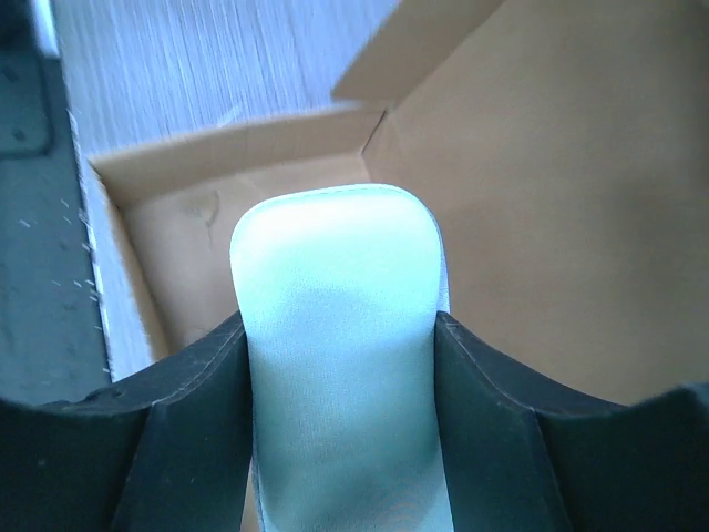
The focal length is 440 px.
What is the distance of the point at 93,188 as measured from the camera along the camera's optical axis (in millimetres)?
277

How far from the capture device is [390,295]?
11.9 centimetres

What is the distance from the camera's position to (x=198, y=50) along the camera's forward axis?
1.025ft

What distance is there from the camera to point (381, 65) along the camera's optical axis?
248 millimetres

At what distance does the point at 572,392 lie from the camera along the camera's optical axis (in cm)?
7.7

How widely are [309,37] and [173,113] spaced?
124 millimetres

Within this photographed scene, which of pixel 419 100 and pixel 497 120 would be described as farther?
pixel 419 100

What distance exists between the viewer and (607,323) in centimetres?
18.8

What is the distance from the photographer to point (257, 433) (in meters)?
0.099

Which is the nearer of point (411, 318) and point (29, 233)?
point (411, 318)

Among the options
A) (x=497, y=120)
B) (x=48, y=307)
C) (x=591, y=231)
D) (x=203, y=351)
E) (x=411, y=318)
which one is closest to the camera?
(x=203, y=351)

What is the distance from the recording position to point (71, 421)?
0.040 m

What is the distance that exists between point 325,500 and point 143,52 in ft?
1.031

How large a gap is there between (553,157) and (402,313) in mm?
128

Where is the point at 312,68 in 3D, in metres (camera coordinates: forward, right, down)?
(0.337, -0.034, -0.154)

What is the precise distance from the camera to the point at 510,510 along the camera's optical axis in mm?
62

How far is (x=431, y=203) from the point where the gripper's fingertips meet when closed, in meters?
0.145

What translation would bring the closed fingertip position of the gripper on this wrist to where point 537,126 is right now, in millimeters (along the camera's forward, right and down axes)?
(54, 89, -83)

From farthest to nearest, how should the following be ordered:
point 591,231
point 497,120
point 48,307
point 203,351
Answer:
point 48,307 → point 497,120 → point 591,231 → point 203,351

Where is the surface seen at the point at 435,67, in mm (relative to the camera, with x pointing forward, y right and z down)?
(251, 46, -115)

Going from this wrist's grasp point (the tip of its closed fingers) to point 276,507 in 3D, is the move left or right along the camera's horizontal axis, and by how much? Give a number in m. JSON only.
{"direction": "left", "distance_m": 0.019}

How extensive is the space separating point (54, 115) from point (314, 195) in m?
0.254

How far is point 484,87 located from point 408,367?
0.559ft

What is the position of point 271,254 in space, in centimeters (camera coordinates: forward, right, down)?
(11.2, -2.2, -0.3)

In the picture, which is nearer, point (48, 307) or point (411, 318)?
point (411, 318)

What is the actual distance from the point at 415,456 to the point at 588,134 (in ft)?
0.498

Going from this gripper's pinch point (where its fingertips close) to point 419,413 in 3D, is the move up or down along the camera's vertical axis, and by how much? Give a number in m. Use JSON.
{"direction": "down", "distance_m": 0.023}
